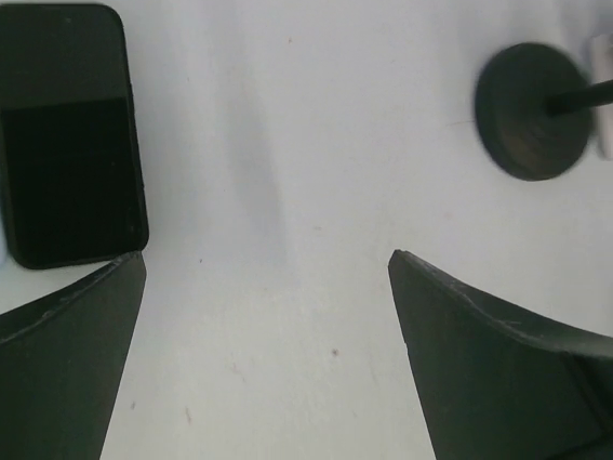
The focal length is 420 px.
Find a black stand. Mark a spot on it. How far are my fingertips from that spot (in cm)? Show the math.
Where the fingertips would meet: pixel (265, 254), depth ≈ 14.9 cm
Black stand: pixel (534, 97), depth ≈ 32.2 cm
Forward = object depth - fingertip depth = 32.2 - 14.9 = 17.3 cm
Right of the fingertips ≈ 20.5 cm
Down from the fingertips ≈ -9.9 cm
Straight-line distance = √(forward² + right² + down²) = √(17.3² + 20.5² + (-9.9)²) = 28.6 cm
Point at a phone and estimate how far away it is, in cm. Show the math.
Pixel: (56, 58)
Edges: (51, 5), (80, 262)
Size in the image = √((80 - 51)² + (262 - 5)²) = 259 px
Real size ≈ 14.7 cm
Distance = focal length · real size / size in the image = 420 · 14.7 / 259 = 23.8 cm
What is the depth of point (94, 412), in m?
0.108
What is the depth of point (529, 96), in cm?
32.2
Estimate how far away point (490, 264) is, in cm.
32.6
